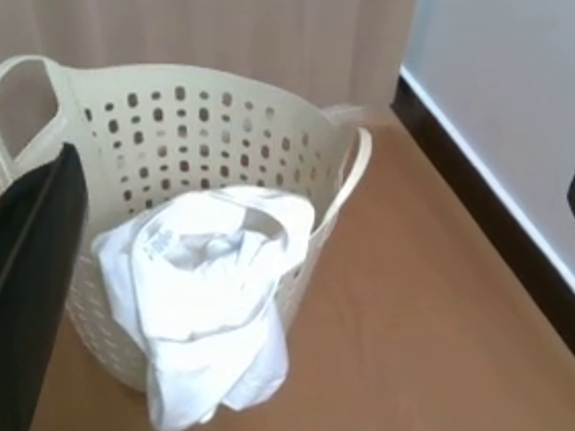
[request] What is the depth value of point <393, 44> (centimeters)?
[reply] 128.9
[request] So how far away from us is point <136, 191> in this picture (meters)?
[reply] 1.057
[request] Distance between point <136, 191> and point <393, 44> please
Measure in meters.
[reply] 0.583
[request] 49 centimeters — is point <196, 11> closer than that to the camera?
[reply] No
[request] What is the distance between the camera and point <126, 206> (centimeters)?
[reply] 106.0
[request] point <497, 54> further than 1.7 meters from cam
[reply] No
